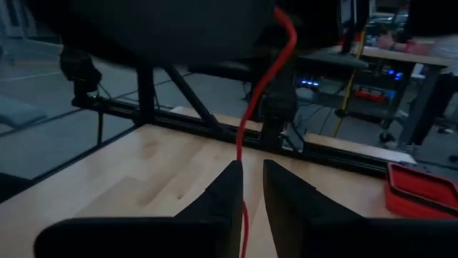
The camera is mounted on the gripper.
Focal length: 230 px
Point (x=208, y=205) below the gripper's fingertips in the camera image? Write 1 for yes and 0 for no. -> 1.
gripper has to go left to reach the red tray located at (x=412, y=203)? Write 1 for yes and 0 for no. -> 0
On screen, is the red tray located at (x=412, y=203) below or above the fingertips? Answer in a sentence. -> In the camera image, the red tray located at (x=412, y=203) is below the fingertips.
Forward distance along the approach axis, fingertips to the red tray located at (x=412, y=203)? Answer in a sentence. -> The gripper's remaining advance to be level with the red tray located at (x=412, y=203) is 9.3 inches.
